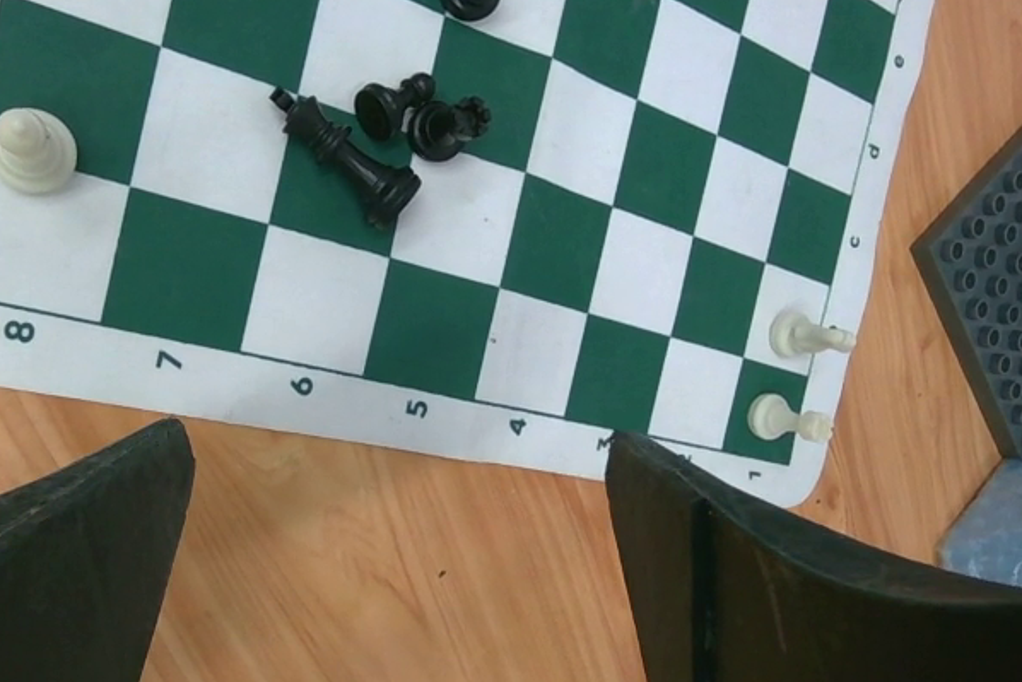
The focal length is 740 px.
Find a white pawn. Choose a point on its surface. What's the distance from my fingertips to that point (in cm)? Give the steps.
Where the fingertips would meet: pixel (395, 441), depth ≈ 14.9 cm
White pawn: pixel (26, 139), depth ≈ 16.8 cm
Forward = object depth - fingertip depth = 16.8 - 14.9 = 1.9 cm
Right of the fingertips ≈ -8.6 cm
Down from the fingertips ≈ -6.7 cm
Straight-line distance = sqrt(forward^2 + right^2 + down^2) = sqrt(1.9^2 + (-8.6)^2 + (-6.7)^2) = 11.1 cm
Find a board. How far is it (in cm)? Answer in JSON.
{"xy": [657, 207], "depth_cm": 25.6}
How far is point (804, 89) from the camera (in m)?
0.276
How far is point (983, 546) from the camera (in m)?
0.323
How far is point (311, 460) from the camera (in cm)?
21.8
